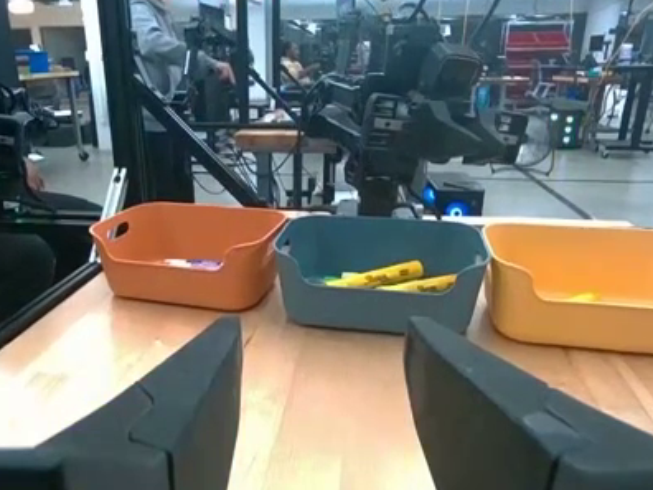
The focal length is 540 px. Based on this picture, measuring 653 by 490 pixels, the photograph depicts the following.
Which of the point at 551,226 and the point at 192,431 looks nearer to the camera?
the point at 192,431

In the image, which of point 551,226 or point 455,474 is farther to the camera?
point 551,226

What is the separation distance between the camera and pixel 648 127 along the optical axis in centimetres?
416.7

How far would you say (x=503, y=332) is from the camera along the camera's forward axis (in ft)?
1.734

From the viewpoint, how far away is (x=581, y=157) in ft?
14.257

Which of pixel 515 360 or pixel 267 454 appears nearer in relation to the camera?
pixel 267 454

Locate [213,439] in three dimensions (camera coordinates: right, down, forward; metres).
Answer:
(-0.017, 0.029, 0.078)

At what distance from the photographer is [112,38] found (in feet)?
2.342

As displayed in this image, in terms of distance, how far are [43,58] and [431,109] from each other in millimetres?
4226

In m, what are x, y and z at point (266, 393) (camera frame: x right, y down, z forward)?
(-0.050, 0.122, 0.433)

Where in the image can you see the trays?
[380,282]

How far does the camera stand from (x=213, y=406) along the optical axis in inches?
3.01

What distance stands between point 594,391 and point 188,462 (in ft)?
1.522

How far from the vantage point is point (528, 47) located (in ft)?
12.872

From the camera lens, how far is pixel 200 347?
87mm

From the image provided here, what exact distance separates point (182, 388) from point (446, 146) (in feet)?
1.758

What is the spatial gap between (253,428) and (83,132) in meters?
4.255

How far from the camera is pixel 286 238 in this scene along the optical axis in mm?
570
